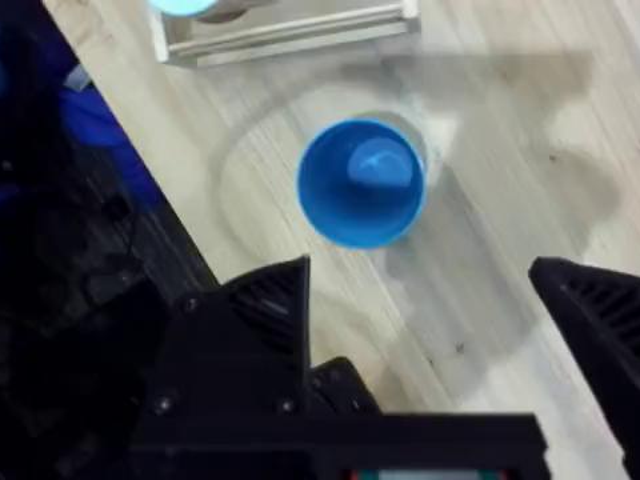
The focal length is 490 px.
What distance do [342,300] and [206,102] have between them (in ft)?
0.656

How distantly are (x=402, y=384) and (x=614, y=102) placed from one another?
0.865 feet

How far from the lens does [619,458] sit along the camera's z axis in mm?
382

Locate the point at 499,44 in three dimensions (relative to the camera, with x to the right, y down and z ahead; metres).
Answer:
(0.124, -0.135, 0.340)

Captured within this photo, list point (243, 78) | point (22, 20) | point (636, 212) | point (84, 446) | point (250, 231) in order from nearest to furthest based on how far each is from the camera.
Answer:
point (636, 212), point (243, 78), point (250, 231), point (22, 20), point (84, 446)

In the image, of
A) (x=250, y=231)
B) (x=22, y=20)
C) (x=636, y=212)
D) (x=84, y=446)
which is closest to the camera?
(x=636, y=212)

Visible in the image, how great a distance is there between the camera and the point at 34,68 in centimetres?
139.3

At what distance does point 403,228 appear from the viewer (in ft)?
0.913

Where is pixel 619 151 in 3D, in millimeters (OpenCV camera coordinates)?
(205, -61, 337)

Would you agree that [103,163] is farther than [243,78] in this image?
Yes

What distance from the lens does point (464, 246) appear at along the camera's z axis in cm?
37.5

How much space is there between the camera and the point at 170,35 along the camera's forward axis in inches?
13.92

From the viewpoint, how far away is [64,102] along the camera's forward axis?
1049 mm

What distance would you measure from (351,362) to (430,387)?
0.068 meters

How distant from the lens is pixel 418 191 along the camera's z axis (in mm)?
305

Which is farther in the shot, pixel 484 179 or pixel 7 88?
pixel 7 88

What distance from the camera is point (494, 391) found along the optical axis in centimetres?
39.5

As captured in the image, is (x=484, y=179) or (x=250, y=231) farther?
(x=250, y=231)

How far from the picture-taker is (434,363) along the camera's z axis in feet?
1.318

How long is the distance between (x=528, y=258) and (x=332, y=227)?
6.32 inches

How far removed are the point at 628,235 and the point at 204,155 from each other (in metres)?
0.329

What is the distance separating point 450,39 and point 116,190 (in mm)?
1298

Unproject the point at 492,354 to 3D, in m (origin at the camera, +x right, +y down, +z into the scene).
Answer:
(0.137, 0.091, 0.388)
